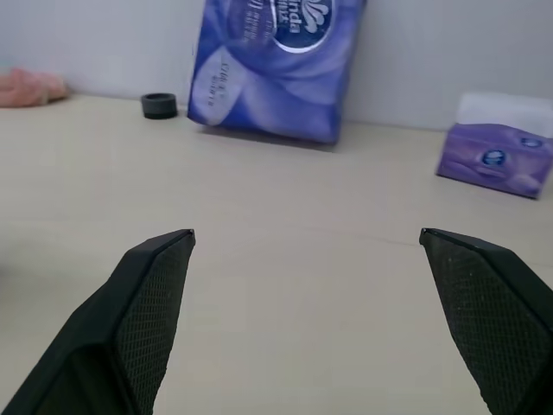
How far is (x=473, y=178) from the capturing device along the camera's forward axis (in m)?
0.443

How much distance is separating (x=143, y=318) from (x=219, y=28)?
21.88 inches

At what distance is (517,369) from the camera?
0.063m

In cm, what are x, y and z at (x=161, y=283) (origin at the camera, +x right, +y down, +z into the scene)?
(-2.5, 1.7, 7.7)

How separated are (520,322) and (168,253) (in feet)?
0.244

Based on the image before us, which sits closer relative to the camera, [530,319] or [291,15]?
[530,319]

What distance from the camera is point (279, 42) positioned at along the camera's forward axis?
508mm

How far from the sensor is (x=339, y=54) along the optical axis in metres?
0.489

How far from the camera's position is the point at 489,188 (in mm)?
441

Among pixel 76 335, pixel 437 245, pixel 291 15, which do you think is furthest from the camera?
pixel 291 15

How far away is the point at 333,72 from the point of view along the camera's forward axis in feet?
1.608

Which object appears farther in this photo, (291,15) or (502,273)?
(291,15)

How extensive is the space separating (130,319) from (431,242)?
8.2 cm

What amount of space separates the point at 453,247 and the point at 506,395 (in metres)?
0.034

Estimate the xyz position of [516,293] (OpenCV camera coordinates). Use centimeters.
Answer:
(4.7, 1.7, 6.4)

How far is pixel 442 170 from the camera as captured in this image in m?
0.459

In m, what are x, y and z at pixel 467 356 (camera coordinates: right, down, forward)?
(0.046, 0.035, 0.079)

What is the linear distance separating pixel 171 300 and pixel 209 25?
0.550 m

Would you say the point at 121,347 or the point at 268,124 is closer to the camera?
the point at 121,347

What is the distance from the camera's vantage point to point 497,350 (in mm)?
69

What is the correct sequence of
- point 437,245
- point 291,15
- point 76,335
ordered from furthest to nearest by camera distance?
point 291,15 > point 437,245 > point 76,335

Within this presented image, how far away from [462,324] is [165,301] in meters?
0.071

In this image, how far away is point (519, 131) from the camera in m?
0.426
